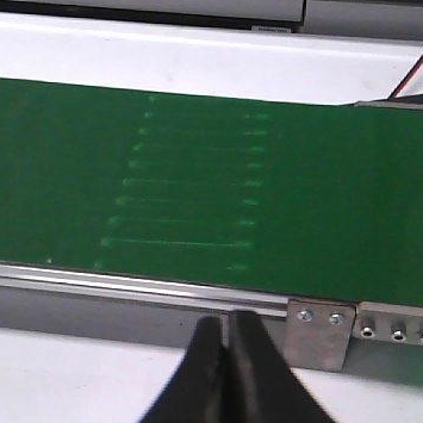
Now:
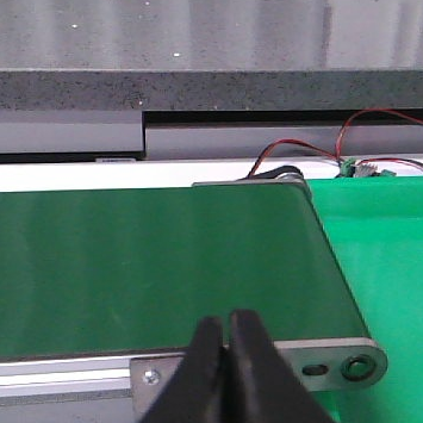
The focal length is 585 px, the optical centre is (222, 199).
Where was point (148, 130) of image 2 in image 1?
[309, 1]
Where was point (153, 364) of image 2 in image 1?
[307, 306]
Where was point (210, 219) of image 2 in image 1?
[372, 151]
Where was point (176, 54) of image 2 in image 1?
out of view
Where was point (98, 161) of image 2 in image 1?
[254, 29]
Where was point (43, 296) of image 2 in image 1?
[214, 219]
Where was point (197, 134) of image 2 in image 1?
[361, 9]
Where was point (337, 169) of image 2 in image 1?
out of view
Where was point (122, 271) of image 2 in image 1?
[284, 202]
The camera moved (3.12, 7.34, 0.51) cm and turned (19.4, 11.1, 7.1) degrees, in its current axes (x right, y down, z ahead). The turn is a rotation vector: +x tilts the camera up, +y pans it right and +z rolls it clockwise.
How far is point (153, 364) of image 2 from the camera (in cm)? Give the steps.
Same point in image 1: (307, 306)
Lens distortion: small
Without the rotation = (307, 306) rotated by (-19.4, -11.1, -7.1) degrees = (223, 525)
Shift in y = 525 - 364 = 161 px
Pixels from centre = 525 - 199 = 326 px
Depth = (focal length * move down - pixels from centre * move ahead) / shift = (585 * 7.34 - 326 * 0.51) / 161 = (4293.9 - 166.26) / 161 = 4127.64 / 161 = 25.6 cm
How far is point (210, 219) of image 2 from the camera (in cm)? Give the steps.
Same point in image 1: (372, 151)
Lens distortion: small
Without the rotation = (372, 151) rotated by (-19.4, -11.1, -7.1) degrees = (262, 340)
Shift in y = 340 - 219 = 121 px
Pixels from centre = 340 - 199 = 141 px
Depth = (focal length * move down - pixels from centre * move ahead) / shift = (585 * 7.34 - 141 * 0.51) / 121 = (4293.9 - 71.91) / 121 = 4221.99 / 121 = 34.9 cm
